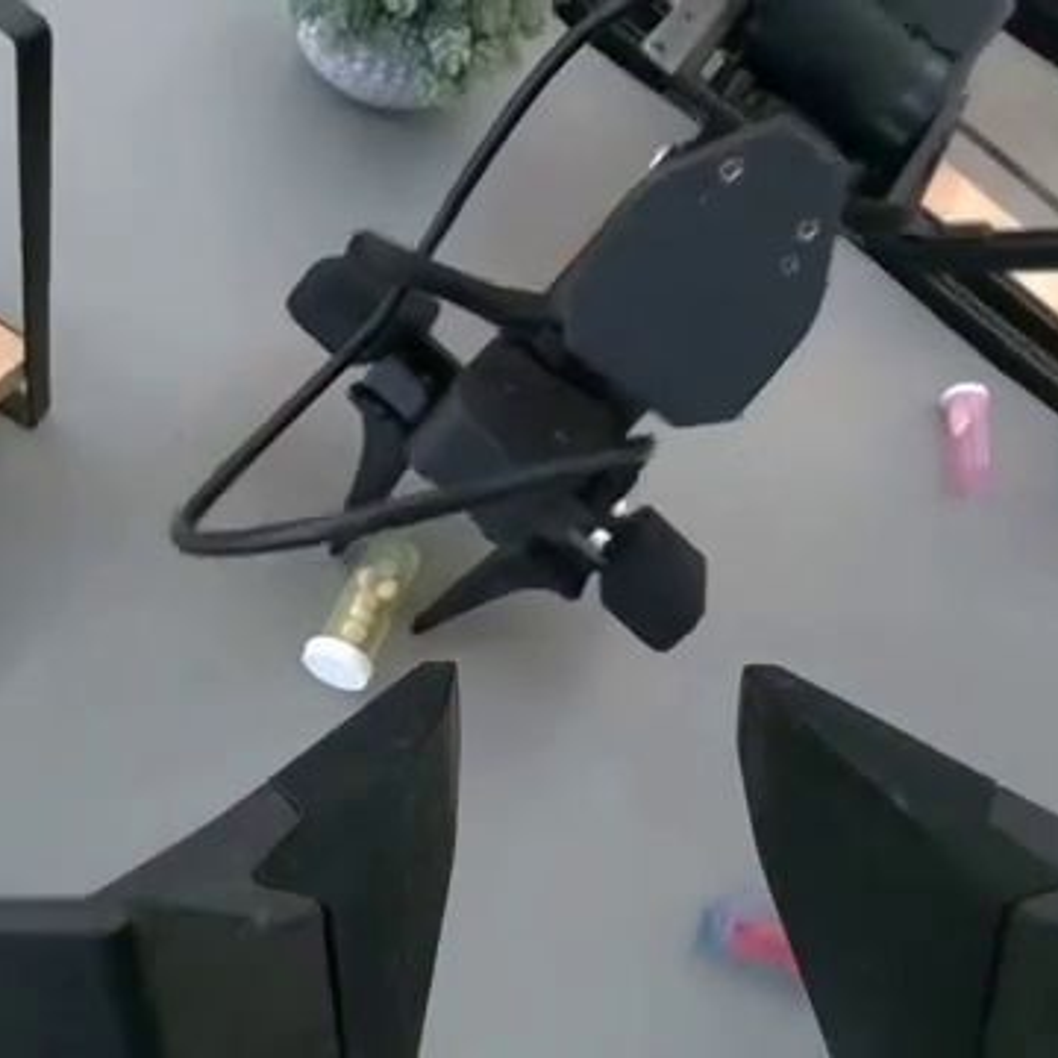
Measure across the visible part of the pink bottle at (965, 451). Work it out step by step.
Real span ≈ 7.0 cm
Edges: (965, 383), (965, 492)
Apparent span = 492 − 383 = 109 px
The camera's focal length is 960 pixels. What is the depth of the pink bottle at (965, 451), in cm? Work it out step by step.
Depth = focal length × real span ÷ apparent span = 960 × 7.0 ÷ 109 = 61.7 cm
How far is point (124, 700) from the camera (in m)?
0.337
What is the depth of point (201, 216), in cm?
43.7
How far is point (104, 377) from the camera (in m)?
0.384
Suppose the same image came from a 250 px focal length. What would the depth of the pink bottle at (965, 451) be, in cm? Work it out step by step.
Depth = focal length × real span ÷ apparent span = 250 × 7.0 ÷ 109 = 16.1 cm
